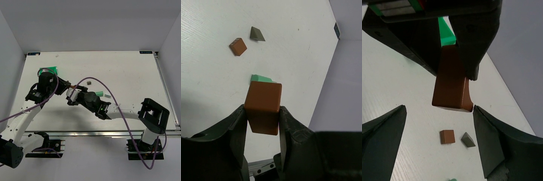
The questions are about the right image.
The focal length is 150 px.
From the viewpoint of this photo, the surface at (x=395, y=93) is 314 millimeters away.
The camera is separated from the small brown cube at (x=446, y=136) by 332 millimeters.
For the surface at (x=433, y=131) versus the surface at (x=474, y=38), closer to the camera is the surface at (x=474, y=38).
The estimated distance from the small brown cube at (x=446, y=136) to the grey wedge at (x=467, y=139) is 59 millimeters.
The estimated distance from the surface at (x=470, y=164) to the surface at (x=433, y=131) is 124 millimeters.
